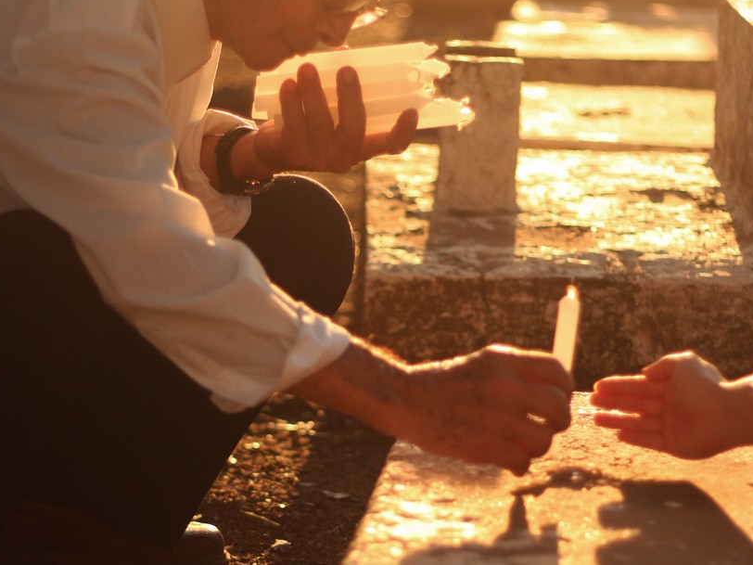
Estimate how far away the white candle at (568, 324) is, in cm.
180.9
